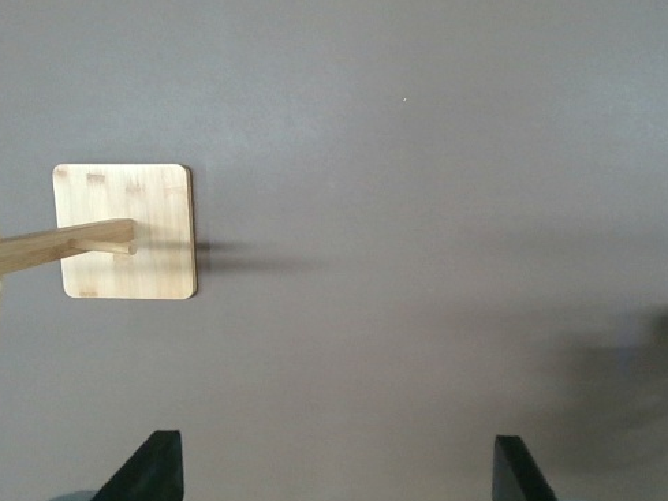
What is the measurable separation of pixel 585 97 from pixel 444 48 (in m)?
0.166

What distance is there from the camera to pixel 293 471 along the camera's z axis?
676 mm

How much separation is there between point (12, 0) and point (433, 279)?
0.571 metres

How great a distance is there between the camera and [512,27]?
571 millimetres

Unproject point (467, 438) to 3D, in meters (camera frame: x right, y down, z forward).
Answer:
(0.168, 0.236, 0.645)

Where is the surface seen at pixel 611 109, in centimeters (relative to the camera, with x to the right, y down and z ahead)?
(31.0, -15.7, 57.2)

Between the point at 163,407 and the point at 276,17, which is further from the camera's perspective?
the point at 163,407

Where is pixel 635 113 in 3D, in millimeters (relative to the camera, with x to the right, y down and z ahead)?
(337, -153, 570)

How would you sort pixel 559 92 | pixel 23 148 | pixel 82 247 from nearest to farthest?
pixel 82 247 → pixel 559 92 → pixel 23 148

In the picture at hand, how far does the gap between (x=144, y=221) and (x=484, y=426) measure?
481 millimetres

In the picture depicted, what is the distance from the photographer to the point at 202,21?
60.6 cm

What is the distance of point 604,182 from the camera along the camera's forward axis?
584 millimetres

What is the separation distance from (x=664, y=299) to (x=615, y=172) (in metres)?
0.164

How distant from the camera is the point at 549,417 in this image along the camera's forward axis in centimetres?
63.0

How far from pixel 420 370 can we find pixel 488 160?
26.3cm

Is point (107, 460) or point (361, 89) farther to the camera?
point (107, 460)

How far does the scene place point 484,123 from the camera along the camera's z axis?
58.9cm

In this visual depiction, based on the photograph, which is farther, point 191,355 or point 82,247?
point 191,355

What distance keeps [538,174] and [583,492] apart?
16.02 inches

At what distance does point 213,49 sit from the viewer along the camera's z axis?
0.609 meters

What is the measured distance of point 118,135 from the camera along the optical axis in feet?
2.084

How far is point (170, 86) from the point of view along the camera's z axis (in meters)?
0.620

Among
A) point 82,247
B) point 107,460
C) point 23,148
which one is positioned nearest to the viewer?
point 82,247
